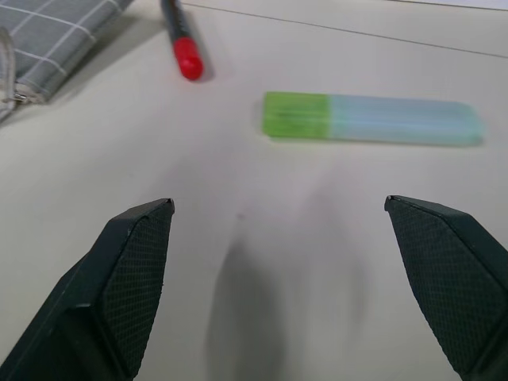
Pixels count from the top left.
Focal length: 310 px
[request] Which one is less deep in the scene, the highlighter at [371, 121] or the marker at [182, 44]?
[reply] That's the highlighter.
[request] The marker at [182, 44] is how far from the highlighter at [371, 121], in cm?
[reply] About 13.3 centimeters.
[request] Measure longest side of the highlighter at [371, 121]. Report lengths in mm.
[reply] It's 119 millimeters long.
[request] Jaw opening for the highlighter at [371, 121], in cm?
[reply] About 2.5 centimeters.
